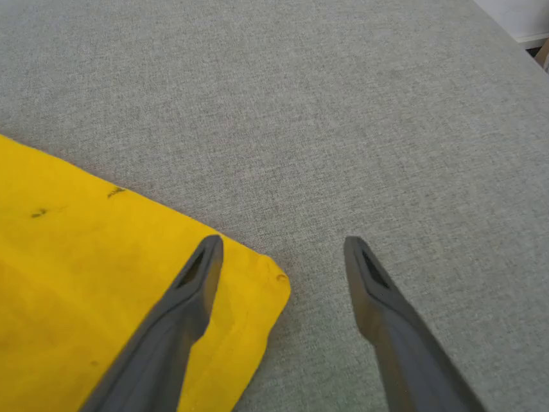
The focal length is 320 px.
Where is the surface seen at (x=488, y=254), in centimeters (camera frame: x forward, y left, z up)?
(15.0, -10.4, -2.4)

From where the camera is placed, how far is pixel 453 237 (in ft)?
0.503

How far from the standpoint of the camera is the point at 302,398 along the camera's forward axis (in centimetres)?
12.5

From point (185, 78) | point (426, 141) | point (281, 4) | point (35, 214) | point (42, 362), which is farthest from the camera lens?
point (281, 4)

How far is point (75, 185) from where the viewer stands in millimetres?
154

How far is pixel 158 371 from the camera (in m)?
0.064

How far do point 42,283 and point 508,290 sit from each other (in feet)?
0.674

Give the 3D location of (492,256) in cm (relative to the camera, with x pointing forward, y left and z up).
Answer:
(15.0, -10.5, -2.5)

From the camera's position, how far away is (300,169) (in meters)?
0.168

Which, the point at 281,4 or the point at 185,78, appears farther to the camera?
the point at 281,4

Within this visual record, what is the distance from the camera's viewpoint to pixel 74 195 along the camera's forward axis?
151 millimetres

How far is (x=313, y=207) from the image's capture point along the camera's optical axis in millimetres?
158

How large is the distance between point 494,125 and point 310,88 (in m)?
0.115

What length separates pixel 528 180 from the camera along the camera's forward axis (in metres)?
0.170

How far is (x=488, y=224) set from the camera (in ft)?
0.515

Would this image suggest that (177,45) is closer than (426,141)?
No

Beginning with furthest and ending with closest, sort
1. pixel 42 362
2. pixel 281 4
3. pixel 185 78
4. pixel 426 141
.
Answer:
pixel 281 4, pixel 185 78, pixel 426 141, pixel 42 362

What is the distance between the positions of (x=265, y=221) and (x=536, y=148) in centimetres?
16.8

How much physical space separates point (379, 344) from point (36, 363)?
0.412 ft

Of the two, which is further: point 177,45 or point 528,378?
point 177,45

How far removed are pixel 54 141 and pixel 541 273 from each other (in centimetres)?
26.3

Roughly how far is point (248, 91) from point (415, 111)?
0.336 feet

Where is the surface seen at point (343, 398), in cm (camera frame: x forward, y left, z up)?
(12.5, -2.7, -7.7)
